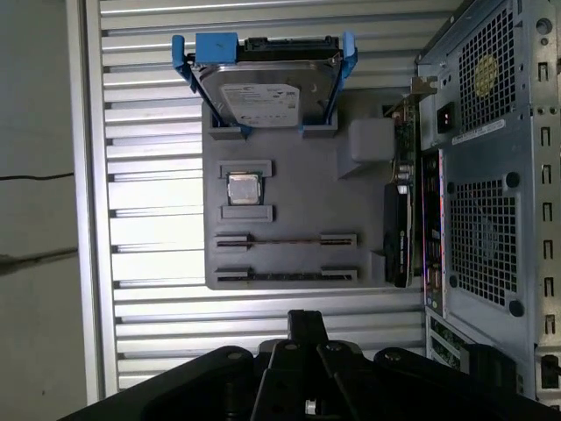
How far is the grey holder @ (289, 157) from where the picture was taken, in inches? 14.3
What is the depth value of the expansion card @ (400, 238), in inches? 11.6
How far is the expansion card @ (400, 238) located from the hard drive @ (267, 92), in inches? 6.3
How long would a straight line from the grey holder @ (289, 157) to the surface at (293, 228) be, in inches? 2.9
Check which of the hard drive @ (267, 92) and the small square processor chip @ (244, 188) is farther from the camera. small square processor chip
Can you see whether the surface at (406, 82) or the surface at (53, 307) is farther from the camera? surface at (53, 307)
